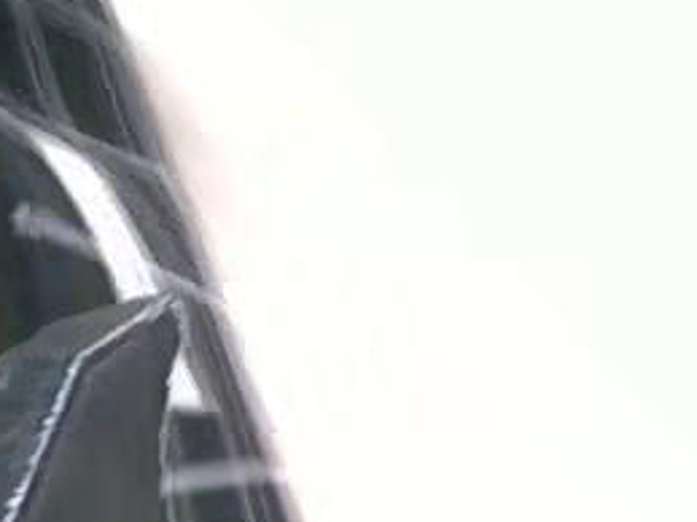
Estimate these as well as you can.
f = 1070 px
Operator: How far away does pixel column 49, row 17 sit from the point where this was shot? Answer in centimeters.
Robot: Somewhere near 25 centimeters.
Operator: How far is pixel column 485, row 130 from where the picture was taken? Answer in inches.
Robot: The camera is 16 inches from pixel column 485, row 130.
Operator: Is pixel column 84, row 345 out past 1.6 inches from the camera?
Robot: Yes
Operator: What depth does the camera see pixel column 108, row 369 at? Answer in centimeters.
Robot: Depth: 8 centimeters.
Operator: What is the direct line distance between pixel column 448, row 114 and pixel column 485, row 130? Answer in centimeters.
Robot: It's about 2 centimeters.
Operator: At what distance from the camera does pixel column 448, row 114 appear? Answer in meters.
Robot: About 0.39 meters.
